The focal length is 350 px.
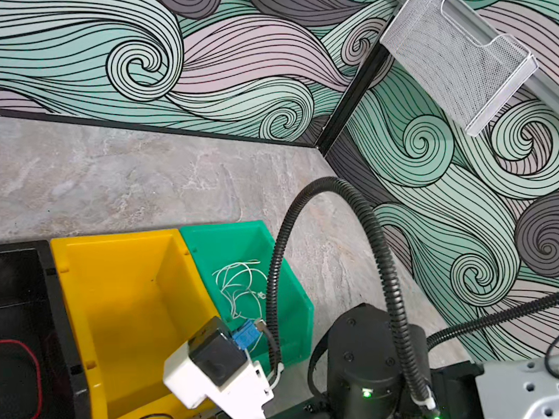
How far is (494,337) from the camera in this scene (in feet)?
2.204

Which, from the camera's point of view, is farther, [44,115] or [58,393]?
[44,115]

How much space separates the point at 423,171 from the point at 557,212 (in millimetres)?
279

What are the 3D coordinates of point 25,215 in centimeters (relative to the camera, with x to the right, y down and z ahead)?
(-28.7, 0.9, 45.7)

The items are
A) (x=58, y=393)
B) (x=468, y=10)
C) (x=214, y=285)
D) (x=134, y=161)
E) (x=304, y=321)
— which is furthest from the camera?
(x=468, y=10)

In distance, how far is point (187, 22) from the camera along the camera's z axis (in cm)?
62.0

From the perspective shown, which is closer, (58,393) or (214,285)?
(58,393)

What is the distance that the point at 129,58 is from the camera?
2.027 ft

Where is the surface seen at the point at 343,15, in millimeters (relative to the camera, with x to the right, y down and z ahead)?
(137, -373, 742)

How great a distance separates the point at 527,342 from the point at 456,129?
1.420ft

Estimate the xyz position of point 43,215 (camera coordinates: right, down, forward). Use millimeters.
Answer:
(-274, 9, 466)

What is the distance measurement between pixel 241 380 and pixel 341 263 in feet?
1.492

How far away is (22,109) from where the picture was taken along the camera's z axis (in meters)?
0.594

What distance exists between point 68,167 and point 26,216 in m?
0.097

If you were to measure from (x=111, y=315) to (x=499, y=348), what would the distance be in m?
0.708

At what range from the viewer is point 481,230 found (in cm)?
68.6

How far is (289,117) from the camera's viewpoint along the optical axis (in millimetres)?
879

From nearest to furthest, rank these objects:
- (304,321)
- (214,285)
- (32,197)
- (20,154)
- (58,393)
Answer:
(58,393) → (214,285) → (304,321) → (32,197) → (20,154)

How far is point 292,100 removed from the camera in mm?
845

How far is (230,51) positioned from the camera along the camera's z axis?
0.691 metres

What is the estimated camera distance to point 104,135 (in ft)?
1.992

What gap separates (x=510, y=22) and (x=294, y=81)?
442 mm
